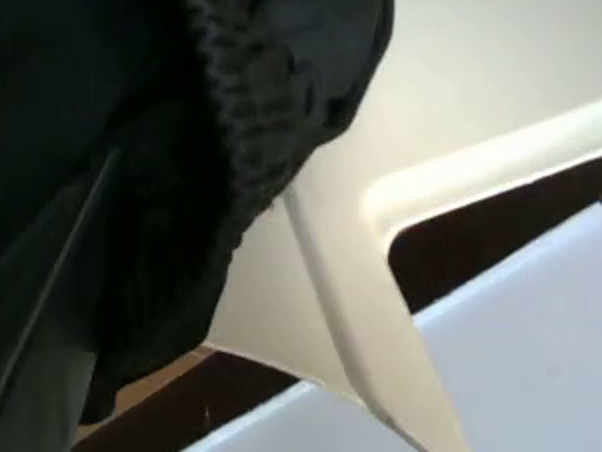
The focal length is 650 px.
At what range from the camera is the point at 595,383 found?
0.534 metres

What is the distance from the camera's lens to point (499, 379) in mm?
573

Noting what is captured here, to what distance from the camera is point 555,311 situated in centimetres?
57.3

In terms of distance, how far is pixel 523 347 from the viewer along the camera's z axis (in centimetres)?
57.4

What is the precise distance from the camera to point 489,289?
0.609 m

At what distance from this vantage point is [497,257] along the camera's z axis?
1.953ft

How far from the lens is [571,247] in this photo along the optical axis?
1.930ft

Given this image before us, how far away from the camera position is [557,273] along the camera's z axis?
58.5 centimetres

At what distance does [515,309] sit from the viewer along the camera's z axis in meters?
0.591
